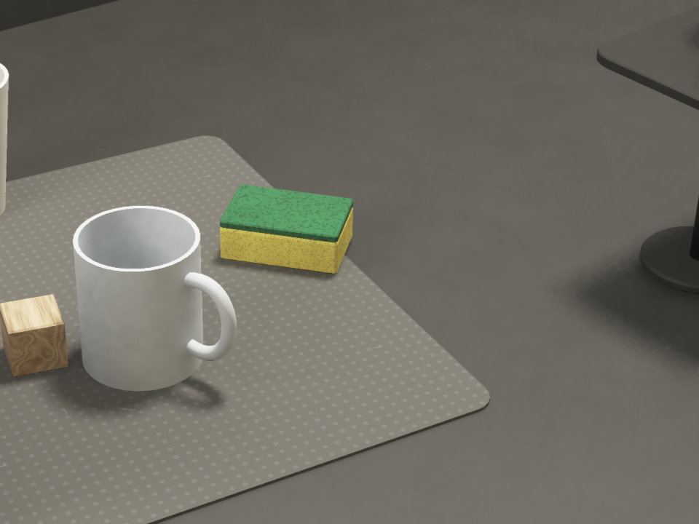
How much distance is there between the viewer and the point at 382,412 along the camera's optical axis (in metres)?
1.09

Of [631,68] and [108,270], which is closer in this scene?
[108,270]

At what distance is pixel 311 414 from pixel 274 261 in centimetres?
18.2

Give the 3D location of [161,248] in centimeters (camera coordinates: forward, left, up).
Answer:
(113.2, 13.0, 0.9)

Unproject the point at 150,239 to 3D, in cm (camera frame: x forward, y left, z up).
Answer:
(112.9, 13.7, 1.6)

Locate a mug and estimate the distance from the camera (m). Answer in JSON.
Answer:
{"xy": [147, 305], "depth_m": 1.064}

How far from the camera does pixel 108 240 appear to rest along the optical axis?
1.12m

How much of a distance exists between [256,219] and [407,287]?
0.12 meters

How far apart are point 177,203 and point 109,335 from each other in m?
0.25

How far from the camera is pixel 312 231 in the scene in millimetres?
1214

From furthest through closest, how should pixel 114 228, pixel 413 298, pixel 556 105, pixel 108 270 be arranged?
pixel 556 105 → pixel 413 298 → pixel 114 228 → pixel 108 270

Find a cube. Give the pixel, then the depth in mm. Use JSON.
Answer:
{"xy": [33, 335], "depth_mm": 1097}

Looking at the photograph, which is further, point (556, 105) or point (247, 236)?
point (556, 105)

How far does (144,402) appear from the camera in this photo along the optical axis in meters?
1.09

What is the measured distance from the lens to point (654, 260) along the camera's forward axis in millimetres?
1245

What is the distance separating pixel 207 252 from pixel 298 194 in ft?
0.27

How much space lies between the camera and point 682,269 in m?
1.24

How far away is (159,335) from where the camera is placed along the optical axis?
1.08 m

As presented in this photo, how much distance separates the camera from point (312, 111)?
145.8 cm
